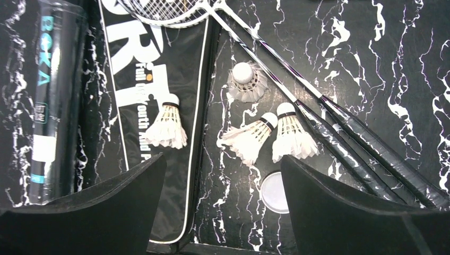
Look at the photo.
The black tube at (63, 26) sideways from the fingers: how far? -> Left: 26.5 cm
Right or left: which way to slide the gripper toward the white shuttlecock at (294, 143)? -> Right
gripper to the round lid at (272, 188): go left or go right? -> Right
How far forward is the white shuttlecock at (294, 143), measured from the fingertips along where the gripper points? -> 10.3 cm
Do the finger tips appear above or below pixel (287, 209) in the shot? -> Above
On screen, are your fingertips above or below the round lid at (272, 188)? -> Above
